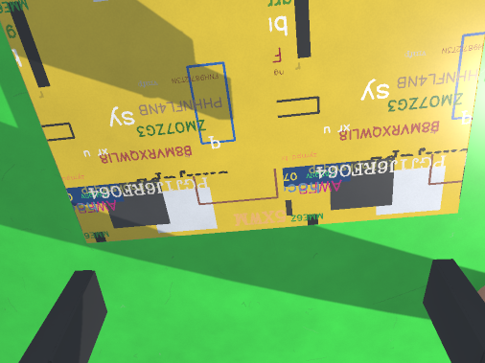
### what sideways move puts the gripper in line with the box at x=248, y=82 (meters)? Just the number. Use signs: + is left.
0.005

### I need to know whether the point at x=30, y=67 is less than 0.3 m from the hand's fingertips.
Yes

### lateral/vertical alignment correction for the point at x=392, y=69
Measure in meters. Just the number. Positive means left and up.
[-0.064, 0.047]

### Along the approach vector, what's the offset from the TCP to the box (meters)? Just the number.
0.097

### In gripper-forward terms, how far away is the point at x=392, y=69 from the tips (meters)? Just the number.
0.095

